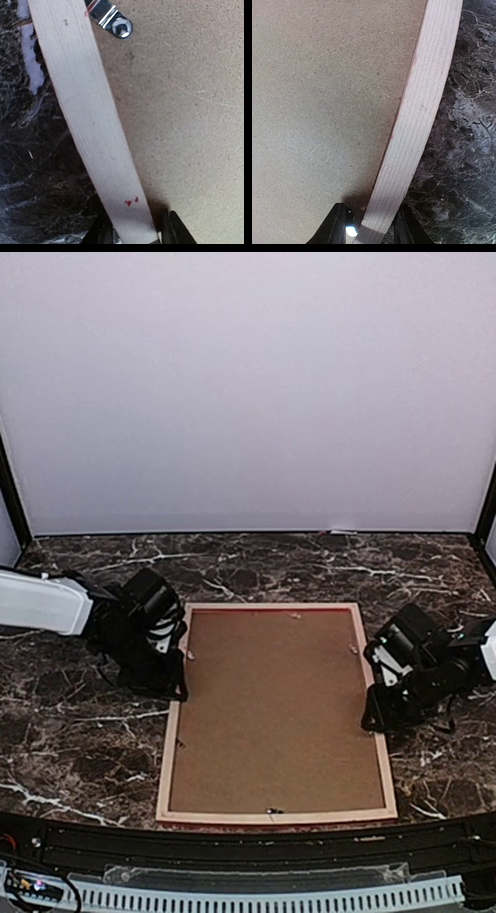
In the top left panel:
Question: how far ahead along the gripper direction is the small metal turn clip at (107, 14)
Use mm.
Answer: 11 mm

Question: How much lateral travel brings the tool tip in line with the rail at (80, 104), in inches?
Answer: 0.7 in left

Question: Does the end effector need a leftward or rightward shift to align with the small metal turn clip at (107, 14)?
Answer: left

